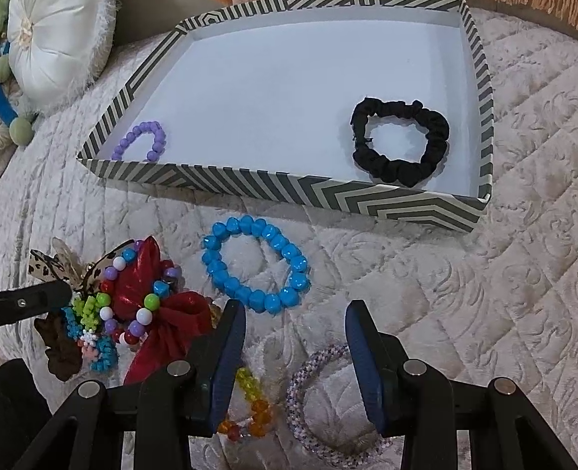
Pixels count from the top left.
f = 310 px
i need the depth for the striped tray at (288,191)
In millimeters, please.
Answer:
That's 169 millimeters.
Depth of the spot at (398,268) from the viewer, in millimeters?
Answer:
153 millimeters, roughly.
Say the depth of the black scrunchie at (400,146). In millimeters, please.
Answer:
Roughly 177 millimeters from the viewpoint.
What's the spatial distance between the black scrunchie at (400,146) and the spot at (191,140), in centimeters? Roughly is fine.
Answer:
Roughly 17 centimeters.
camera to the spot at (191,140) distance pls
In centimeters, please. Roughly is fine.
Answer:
Roughly 24 centimeters from the viewpoint.
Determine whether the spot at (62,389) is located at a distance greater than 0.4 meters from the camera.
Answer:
no
